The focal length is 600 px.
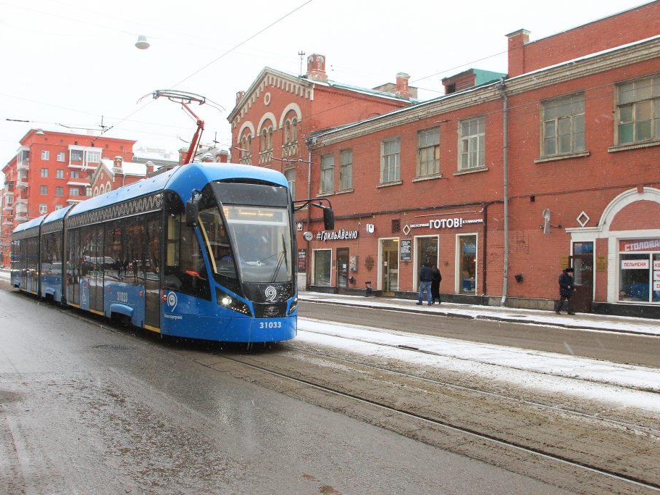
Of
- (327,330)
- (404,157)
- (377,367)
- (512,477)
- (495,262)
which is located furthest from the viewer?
(404,157)

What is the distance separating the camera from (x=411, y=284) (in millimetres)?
26531

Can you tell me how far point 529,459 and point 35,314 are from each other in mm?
15761

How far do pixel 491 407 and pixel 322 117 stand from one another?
95.2 ft

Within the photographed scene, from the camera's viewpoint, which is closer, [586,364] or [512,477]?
[512,477]

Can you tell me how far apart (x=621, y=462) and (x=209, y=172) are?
7655 mm

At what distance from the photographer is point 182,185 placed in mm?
10615

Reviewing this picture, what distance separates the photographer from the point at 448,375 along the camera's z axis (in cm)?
833

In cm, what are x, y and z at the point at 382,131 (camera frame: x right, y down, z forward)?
(248, -551, 2859)

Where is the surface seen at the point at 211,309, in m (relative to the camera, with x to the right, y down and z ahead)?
(-1.93, 1.01, 9.81)

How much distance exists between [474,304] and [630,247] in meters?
6.35

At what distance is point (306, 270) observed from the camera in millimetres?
33896

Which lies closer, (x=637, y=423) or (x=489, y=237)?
(x=637, y=423)

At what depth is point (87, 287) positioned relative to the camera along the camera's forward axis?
1566cm

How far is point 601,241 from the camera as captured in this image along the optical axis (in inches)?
764

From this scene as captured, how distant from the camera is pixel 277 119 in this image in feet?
121

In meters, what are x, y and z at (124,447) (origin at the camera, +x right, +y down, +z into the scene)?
(-1.73, 1.68, 5.08)

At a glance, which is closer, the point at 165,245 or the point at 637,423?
the point at 637,423

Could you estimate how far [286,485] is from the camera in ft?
13.9

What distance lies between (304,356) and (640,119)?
14.6 meters

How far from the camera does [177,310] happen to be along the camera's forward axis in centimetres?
1039

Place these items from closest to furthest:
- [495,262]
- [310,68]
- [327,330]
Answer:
[327,330] < [495,262] < [310,68]

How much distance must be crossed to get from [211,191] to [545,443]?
6.72 metres
